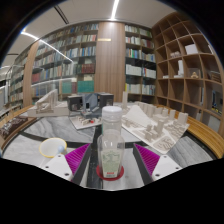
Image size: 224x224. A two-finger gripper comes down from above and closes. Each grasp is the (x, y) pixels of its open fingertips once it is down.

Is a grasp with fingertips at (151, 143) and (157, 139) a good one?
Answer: No

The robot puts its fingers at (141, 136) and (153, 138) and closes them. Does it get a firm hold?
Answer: Yes

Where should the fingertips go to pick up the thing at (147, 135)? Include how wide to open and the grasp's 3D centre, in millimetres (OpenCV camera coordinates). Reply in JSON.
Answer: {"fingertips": [[142, 134], [154, 141]], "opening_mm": 89, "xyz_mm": [184, 134, 409]}

